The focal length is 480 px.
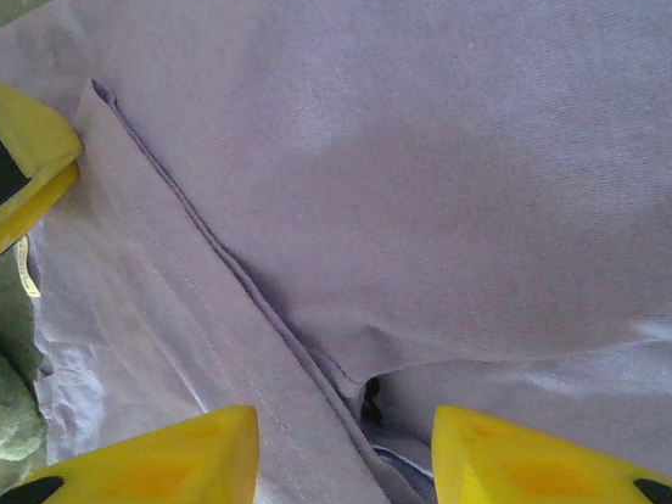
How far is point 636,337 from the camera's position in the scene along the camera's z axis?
9.8cm

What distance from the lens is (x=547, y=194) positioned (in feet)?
0.329

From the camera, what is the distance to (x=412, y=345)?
0.440 ft

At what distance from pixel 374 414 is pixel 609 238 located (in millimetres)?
88

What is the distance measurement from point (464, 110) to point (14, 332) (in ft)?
1.158

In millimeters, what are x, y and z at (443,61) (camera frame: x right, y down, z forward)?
(24, -42, 105)

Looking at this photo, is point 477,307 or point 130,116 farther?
point 130,116

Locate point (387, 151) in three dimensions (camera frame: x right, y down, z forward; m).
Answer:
(0.013, -0.025, 0.120)

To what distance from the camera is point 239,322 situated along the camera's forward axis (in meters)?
0.157

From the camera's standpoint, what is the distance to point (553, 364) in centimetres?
11.1

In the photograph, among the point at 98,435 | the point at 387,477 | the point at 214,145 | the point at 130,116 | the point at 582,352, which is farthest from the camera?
the point at 98,435

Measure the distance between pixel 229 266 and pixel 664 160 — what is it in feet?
0.418

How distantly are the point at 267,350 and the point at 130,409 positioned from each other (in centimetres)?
15.0

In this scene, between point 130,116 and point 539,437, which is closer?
point 539,437

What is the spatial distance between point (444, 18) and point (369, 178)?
0.042 metres

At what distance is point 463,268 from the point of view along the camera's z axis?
4.63 inches

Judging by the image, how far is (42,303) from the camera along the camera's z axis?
0.886ft

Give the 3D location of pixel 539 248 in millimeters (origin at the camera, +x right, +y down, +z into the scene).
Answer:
(45, -1, 105)

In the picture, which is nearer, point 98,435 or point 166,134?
point 166,134

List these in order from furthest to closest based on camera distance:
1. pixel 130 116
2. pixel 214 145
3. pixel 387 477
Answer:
pixel 130 116
pixel 214 145
pixel 387 477

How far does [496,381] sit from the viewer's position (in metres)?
0.121

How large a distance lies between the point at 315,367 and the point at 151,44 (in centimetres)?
12.0

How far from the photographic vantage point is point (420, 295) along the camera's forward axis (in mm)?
128
